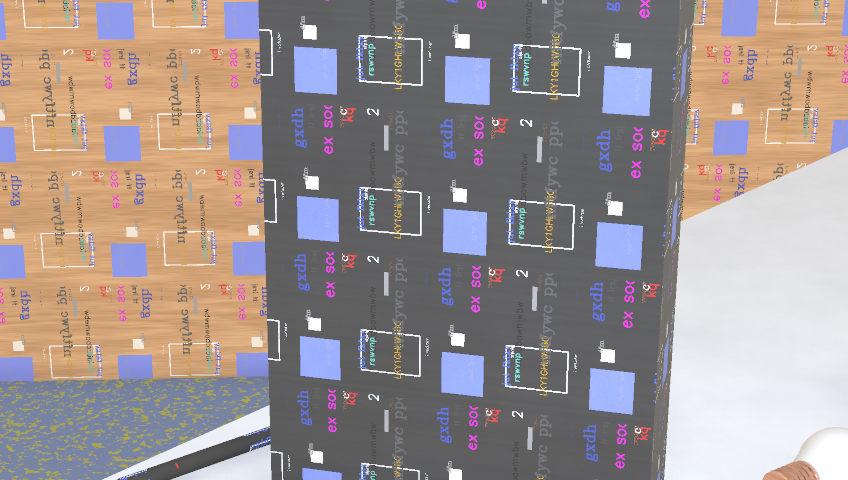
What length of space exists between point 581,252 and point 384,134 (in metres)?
0.085

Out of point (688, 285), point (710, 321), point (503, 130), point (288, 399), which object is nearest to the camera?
point (503, 130)

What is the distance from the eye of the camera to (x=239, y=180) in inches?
113.70

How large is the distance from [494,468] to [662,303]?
9.6 centimetres

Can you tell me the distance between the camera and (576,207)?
557 mm

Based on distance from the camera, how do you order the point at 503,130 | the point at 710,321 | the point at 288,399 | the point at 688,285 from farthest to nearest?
the point at 688,285 → the point at 710,321 → the point at 288,399 → the point at 503,130

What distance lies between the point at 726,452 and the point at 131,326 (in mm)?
2399

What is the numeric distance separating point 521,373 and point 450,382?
0.095 feet

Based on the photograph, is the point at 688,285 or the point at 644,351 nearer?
the point at 644,351

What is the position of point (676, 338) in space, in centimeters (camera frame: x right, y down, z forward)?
(13.3, 5.2, 80.3)

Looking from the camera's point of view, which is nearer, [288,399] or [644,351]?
[644,351]

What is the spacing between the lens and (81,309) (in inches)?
116.17

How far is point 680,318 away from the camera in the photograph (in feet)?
2.723

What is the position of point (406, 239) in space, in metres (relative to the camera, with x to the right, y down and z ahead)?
(-0.007, 0.000, 0.578)

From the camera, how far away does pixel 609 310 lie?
0.566 metres

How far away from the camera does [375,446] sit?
61.0 centimetres

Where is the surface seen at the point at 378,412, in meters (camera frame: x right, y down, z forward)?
(-0.018, 0.069, 0.605)

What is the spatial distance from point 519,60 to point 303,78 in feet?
0.272

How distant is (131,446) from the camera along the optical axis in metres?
2.723

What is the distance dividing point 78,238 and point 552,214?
8.035 ft

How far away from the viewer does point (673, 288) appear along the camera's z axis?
0.608m

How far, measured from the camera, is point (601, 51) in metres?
0.536
